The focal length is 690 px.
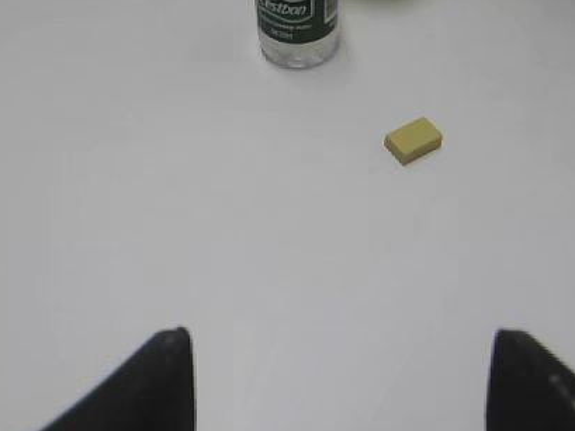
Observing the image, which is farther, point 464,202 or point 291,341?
point 464,202

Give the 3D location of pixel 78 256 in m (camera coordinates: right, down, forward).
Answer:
(-0.120, 0.023, 0.408)

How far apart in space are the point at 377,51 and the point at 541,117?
0.421 ft

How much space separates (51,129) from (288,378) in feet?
0.777

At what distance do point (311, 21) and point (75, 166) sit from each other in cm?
18.1

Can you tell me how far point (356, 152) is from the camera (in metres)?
0.450

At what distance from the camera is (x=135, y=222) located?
42.1cm

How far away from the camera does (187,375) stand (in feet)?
0.381

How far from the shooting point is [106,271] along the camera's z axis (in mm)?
401

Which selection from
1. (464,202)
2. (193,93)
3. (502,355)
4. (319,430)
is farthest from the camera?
(193,93)

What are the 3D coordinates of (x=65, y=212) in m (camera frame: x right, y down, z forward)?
(-0.134, -0.002, 0.426)

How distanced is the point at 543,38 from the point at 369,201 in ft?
0.688

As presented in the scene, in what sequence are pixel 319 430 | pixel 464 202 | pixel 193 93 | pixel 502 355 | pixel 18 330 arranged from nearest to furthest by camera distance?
pixel 502 355 < pixel 319 430 < pixel 18 330 < pixel 464 202 < pixel 193 93

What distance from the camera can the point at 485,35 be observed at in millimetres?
517

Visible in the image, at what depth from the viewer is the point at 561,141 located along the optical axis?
450mm

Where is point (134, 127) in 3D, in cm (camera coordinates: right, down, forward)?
(-10.2, -5.9, 46.8)

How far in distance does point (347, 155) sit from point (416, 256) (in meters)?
0.087

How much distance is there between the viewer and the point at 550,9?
53.3 cm

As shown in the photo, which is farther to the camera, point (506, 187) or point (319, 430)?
point (506, 187)

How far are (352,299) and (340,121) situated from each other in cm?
13.8

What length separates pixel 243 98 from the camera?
1.579 feet

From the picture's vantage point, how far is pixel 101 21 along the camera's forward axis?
1.752 feet

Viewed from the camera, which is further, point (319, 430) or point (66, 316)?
point (66, 316)
